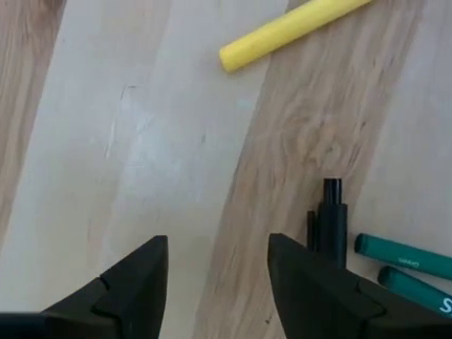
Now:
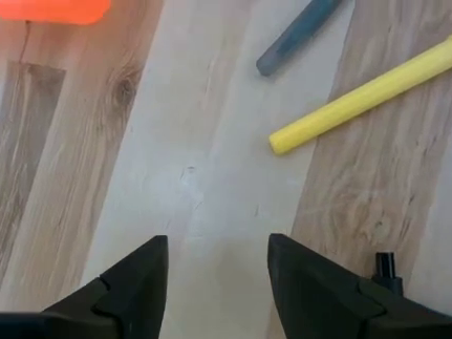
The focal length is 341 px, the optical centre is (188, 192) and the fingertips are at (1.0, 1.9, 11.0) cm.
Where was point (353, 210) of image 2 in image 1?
[304, 135]
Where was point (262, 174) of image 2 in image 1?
[211, 95]
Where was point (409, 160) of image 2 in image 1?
[365, 81]
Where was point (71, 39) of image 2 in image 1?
out of view
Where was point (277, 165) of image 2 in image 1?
[227, 84]
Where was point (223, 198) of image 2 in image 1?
[168, 123]
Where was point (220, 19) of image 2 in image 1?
out of view
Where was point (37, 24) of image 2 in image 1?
out of view
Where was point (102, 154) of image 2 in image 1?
[29, 69]
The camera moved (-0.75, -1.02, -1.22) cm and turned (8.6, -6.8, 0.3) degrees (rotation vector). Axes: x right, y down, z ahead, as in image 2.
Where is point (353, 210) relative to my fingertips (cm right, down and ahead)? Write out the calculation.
Match in image 1: (304, 135)
Lens distortion: small
Corrected for the turn = (304, 135) rotated by (-8.6, 6.8, -0.3) degrees = (349, 185)
Parallax in y = 185 − 210 = -25 px
Pixels from centre = 185 − 192 = -7 px
Depth = (focal length × move down − pixels from centre × move ahead) ÷ parallax = (341 × (-1.02) − (-7) × (-1.22)) ÷ (-25) = (-347.82 − 8.54) ÷ (-25) = -356.36 ÷ (-25) = 14.3 cm
Right of the camera = (x − centre x) × depth ÷ focal length = (353 − 188) × 14.3 ÷ 341 = 6.9 cm
Down from the camera = (y − centre y) × depth ÷ focal length = (210 − 192) × 14.3 ÷ 341 = 0.8 cm
Offset = (right, down, depth) − fingertips = (6.9, 0.8, 14.3) − (1.0, 1.9, 11.0) = (5.9, -1.1, 3.3) cm
Is that point where the fingertips would close? no
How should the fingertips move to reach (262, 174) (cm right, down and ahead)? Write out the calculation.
Match in image 1: (211, 95)
Lens distortion: small
Corrected for the turn = (211, 95) rotated by (-8.6, 6.8, -0.3) degrees = (251, 147)
Parallax in y = 147 − 174 = -27 px
Pixels from centre = 147 − 192 = -45 px
Depth = (focal length × move down − pixels from centre × move ahead) ÷ parallax = (341 × (-1.02) − (-45) × (-1.22)) ÷ (-27) = (-347.82 − 54.9) ÷ (-27) = -402.72 ÷ (-27) = 14.9 cm
Right of the camera = (x − centre x) × depth ÷ focal length = (262 − 188) × 14.9 ÷ 341 = 3.2 cm
Down from the camera = (y − centre y) × depth ÷ focal length = (174 − 192) × 14.9 ÷ 341 = -0.8 cm
Offset = (right, down, depth) − fingertips = (3.2, -0.8, 14.9) − (1.0, 1.9, 11.0) = (2.2, -2.7, 3.9) cm
Is that point where the fingertips would close? no
